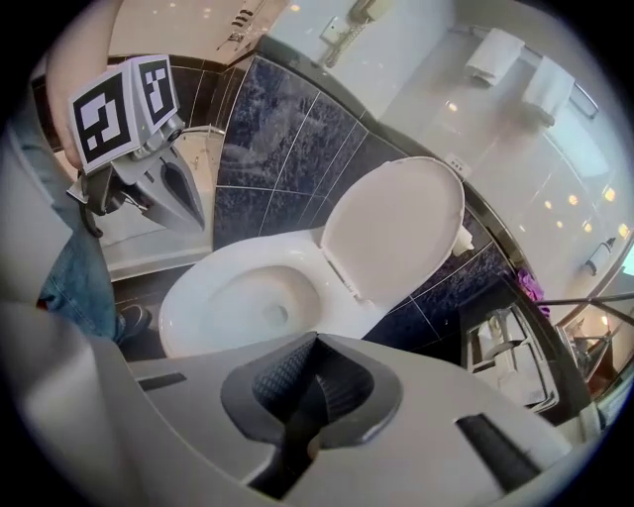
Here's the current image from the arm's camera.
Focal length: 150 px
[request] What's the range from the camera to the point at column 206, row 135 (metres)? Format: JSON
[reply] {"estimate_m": 0.595}
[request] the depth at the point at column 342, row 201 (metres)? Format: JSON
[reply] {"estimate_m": 0.472}
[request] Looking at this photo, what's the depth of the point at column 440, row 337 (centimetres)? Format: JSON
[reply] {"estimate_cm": 51.1}
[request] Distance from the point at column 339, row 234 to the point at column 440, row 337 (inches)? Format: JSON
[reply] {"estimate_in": 25.3}
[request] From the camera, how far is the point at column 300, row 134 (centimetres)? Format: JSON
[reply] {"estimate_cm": 43.9}
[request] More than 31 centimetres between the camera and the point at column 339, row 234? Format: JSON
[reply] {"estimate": true}
